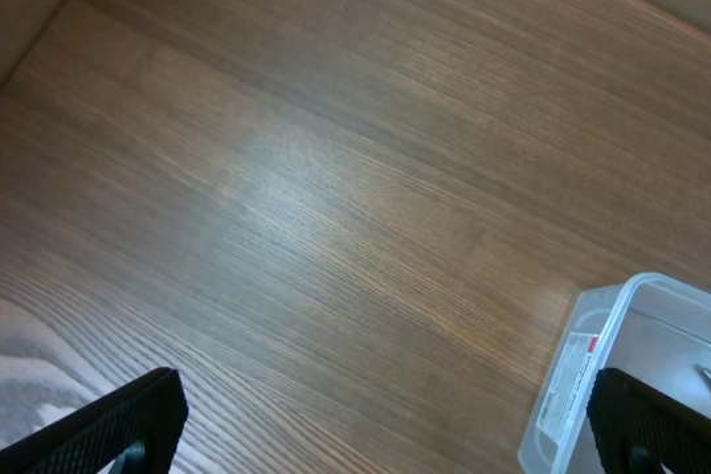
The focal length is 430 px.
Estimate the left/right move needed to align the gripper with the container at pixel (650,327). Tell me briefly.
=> About 230 mm right.
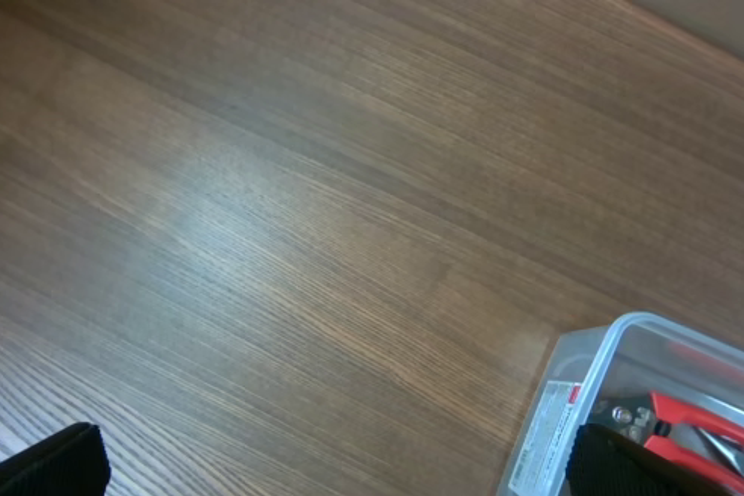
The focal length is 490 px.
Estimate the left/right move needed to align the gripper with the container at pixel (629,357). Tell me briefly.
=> About 223 mm right.
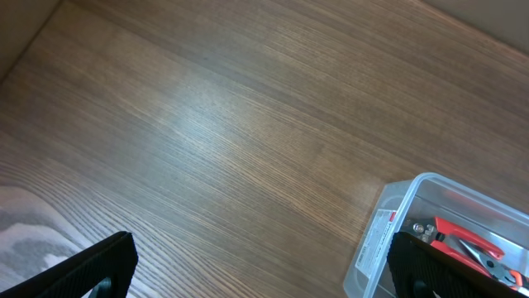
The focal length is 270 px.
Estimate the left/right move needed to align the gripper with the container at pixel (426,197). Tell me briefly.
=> About 227 mm right.
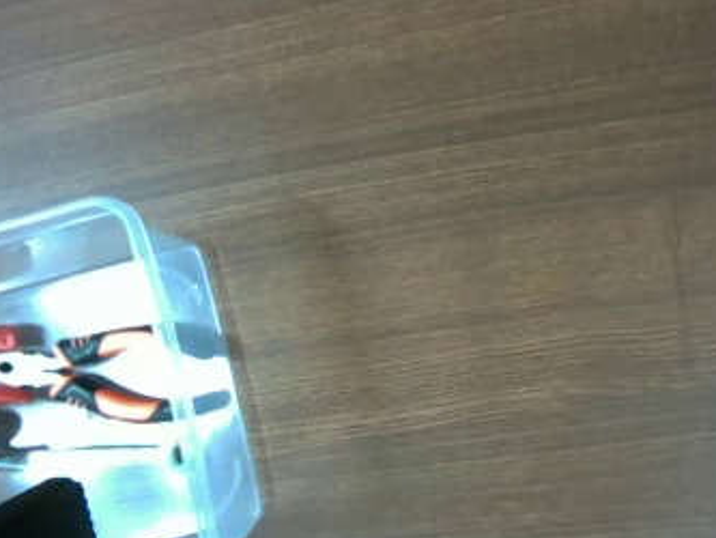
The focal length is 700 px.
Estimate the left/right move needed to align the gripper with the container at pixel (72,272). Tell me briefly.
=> About 210 mm left.
